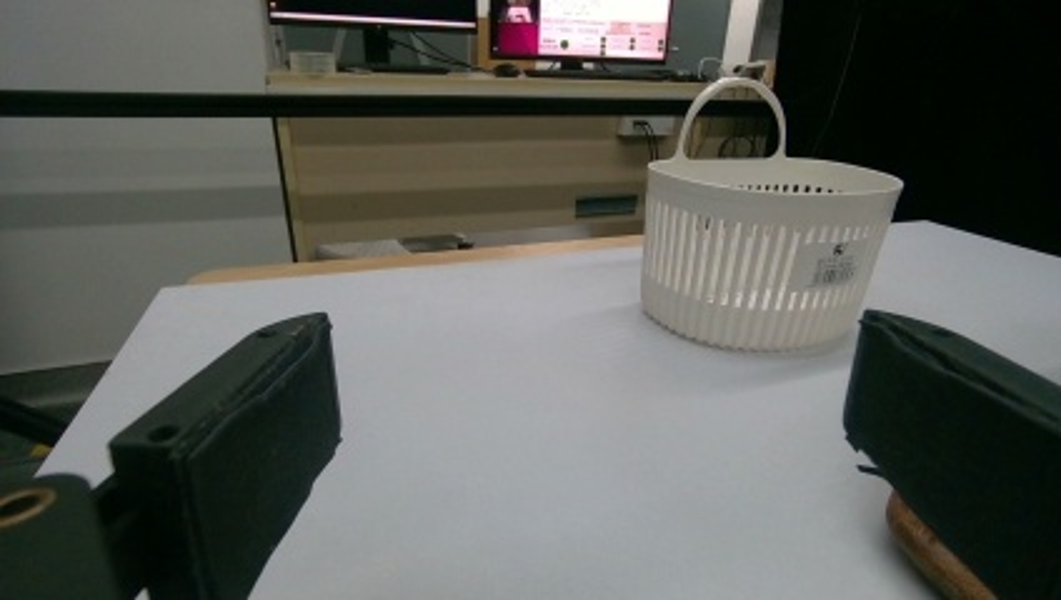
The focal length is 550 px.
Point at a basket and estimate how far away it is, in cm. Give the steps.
Pixel: (764, 226)
Endpoints: (648, 184), (875, 262)
Span in pixels = sqrt((875 - 648)^2 + (262 - 184)^2) = 240 px
Real span: about 14.4 cm
Distance from the camera = focal length * real span / span in pixels = 550 * 14.4 / 240 = 33.0 cm
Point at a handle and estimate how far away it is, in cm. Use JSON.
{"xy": [731, 81], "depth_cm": 37.6}
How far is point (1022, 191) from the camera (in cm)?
81.1
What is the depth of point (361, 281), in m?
0.427
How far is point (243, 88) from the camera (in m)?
1.194
